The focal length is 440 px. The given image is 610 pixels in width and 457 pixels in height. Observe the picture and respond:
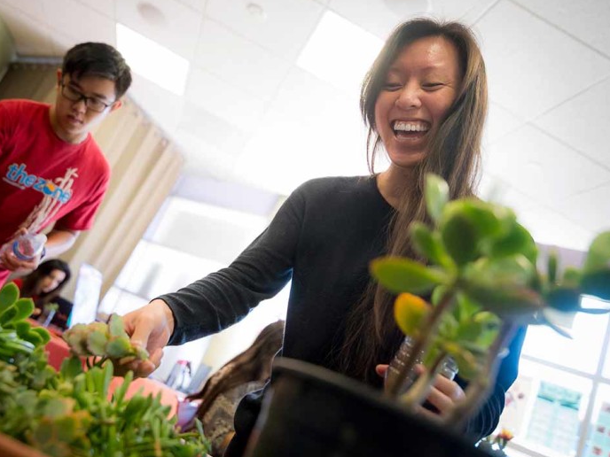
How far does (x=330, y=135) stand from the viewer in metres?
3.80

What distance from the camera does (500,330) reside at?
29 cm

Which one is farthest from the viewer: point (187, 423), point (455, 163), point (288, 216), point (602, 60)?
point (602, 60)

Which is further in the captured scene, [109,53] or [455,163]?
[109,53]

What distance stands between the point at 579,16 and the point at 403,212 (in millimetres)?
2025

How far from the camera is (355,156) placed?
4043 mm

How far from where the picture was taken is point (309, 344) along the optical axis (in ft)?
2.65

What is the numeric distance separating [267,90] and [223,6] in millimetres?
812

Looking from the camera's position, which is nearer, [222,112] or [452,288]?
[452,288]

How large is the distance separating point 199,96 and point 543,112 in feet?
8.89

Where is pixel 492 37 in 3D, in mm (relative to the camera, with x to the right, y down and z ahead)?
(954, -982, 2424)

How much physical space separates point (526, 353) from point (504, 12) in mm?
3637

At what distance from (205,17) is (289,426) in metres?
3.20

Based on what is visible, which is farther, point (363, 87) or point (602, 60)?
point (602, 60)

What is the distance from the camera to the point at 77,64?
1.53 meters

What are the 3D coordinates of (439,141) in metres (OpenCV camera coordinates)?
(0.24, -0.16, 0.83)

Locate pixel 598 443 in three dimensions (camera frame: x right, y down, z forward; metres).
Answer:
(2.63, 1.94, 4.25)

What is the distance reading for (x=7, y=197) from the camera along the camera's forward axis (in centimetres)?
153

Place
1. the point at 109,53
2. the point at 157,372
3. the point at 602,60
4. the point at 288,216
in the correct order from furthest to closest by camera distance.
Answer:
1. the point at 157,372
2. the point at 602,60
3. the point at 109,53
4. the point at 288,216

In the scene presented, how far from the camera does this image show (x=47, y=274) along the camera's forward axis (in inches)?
121

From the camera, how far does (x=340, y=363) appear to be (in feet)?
2.48

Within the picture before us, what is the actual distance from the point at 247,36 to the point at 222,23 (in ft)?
0.63

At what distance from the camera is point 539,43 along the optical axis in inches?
94.4
